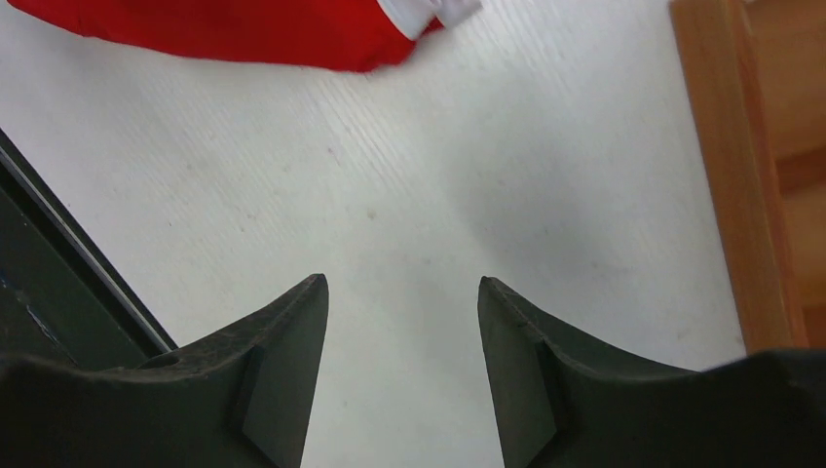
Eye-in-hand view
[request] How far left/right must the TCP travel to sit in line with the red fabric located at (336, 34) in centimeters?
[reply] Probably 3.4 centimeters to the left.
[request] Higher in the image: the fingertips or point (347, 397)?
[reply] The fingertips are higher in the image.
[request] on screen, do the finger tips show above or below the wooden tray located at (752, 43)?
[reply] In the 2D image, the finger tips are below the wooden tray located at (752, 43).
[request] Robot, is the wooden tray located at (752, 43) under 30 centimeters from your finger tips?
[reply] yes
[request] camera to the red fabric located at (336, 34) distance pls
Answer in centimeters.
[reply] The depth is 21.5 centimeters.
